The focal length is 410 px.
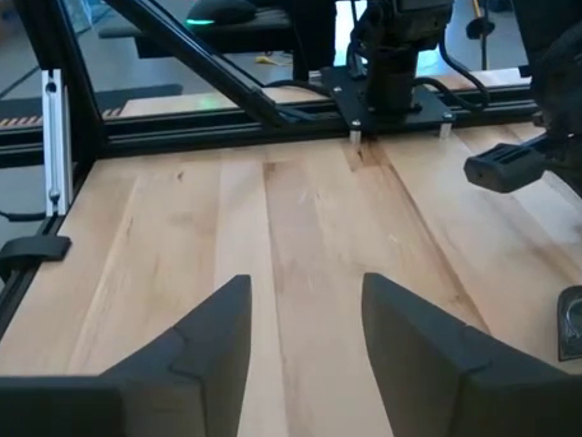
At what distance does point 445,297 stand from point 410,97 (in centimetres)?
27.6

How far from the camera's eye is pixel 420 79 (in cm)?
52.5

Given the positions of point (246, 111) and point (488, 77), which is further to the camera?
point (488, 77)

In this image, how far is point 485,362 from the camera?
0.064m

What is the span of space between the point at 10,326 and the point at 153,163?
0.229m

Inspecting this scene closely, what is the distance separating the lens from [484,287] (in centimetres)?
30.4

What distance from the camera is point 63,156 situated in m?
0.400

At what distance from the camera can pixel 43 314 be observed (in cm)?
29.3

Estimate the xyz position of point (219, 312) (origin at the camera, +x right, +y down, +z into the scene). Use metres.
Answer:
(-0.014, 0.018, 0.078)

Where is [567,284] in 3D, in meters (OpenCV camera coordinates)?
(0.198, 0.048, 0.305)

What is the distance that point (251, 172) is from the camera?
0.439 meters

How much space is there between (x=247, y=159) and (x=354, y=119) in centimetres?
13.1

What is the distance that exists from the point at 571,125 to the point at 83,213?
0.410 metres

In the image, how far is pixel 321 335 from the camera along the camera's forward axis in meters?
0.273

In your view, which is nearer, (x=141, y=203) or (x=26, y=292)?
(x=26, y=292)

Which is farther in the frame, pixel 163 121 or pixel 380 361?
pixel 163 121

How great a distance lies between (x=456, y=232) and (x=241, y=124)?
0.912ft

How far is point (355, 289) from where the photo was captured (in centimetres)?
30.5

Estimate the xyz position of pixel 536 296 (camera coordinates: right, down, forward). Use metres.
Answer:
(0.172, 0.054, 0.297)

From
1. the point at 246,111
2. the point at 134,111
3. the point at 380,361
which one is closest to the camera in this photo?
the point at 380,361

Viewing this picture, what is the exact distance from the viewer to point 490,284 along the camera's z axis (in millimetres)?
306

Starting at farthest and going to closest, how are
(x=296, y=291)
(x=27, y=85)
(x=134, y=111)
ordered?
(x=27, y=85), (x=134, y=111), (x=296, y=291)

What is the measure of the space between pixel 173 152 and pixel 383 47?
10.24 inches
